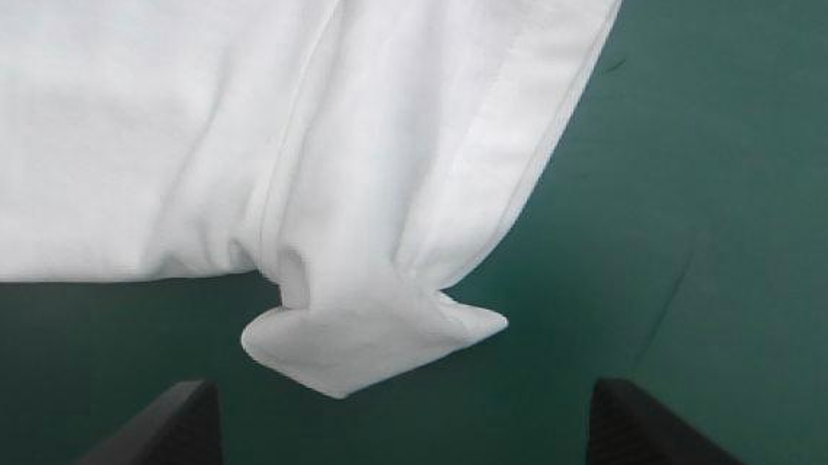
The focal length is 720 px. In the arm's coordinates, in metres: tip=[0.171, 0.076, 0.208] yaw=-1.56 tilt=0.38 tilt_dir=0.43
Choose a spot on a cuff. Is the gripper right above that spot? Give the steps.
Cuff: at (365, 340)
Going straight down, the gripper lands at: (448, 341)
Gap right in the image ≈ -0.025 m
Gap up in the image ≈ 0.000 m
Image right, in the arm's axes = (cos(yaw), sin(yaw)) = (cos(-1.56), sin(-1.56)) = (0.011, -1.000)
Image up, in the arm's axes = (-sin(yaw), cos(yaw)) = (1.000, 0.011)
Move = gap right × image right + gap up × image up = -0.025 × (0.011, -1.000) + 0.000 × (1.000, 0.011) = (0.000, 0.025) m
Target = tip + move = (0.171, 0.076) + (0.000, 0.025) = (0.171, 0.101) m
Distance to move = √(0.000² + 0.025²) = 0.025 m
Lined up (within 0.02 m)? 0.025 ≥ 0.02, so no
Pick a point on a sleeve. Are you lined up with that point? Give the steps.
Sleeve: at (510, 103)
Going straight down, the gripper lands at: (448, 341)
Gap right in the image ≈ 0.017 m
Gap up in the image ≈ 0.078 m
Image right, in the arm's axes = (cos(yaw), sin(yaw)) = (cos(-1.56), sin(-1.56)) = (0.011, -1.000)
Image up, in the arm's axes = (-sin(yaw), cos(yaw)) = (1.000, 0.011)
Move = gap right × image right + gap up × image up = 0.017 × (0.011, -1.000) + 0.078 × (1.000, 0.011) = (0.078, -0.016) m
Target = tip + move = (0.171, 0.076) + (0.078, -0.016) = (0.249, 0.060) m
Distance to move = √(0.078² + (-0.016)²) = 0.080 m
Lined up (within 0.02 m)? 0.080 ≥ 0.02, so no
